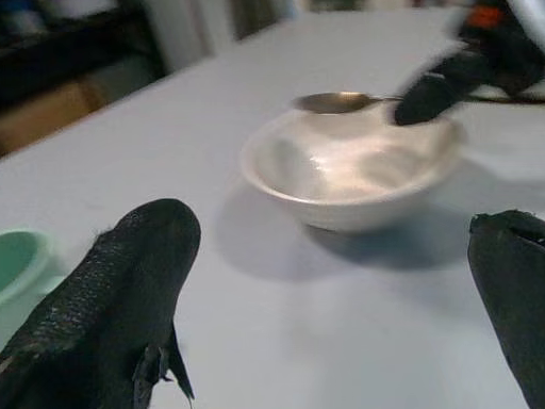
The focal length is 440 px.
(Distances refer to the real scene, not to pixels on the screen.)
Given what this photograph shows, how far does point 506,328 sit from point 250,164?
26.1 cm

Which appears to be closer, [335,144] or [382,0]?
[335,144]

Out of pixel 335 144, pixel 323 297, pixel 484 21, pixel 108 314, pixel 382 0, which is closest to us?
pixel 108 314

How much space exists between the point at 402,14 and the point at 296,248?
698mm

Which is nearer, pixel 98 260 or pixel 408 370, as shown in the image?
pixel 98 260

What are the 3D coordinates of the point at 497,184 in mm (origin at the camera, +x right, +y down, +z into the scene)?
(180, -15, 335)

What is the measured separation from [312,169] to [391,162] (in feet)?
0.216

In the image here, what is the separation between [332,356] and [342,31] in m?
0.721

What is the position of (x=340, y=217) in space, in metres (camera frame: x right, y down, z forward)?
(0.043, 0.009, 0.274)

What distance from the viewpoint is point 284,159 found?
364 mm

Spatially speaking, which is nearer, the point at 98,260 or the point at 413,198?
the point at 98,260

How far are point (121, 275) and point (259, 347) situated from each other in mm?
211

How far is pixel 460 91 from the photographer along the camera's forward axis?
243mm

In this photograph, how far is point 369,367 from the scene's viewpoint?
0.237m

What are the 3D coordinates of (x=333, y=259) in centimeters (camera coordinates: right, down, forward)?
(4.4, 3.9, 31.0)

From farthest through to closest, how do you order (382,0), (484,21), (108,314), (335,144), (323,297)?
(382,0), (335,144), (323,297), (484,21), (108,314)

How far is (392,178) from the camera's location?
1.123ft

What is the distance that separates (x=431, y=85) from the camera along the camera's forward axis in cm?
25.5

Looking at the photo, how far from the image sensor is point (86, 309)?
63 millimetres

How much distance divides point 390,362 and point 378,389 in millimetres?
17

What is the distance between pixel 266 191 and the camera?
285 mm

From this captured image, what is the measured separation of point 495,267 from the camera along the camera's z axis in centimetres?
8.7

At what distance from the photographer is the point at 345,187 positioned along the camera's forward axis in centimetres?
35.5
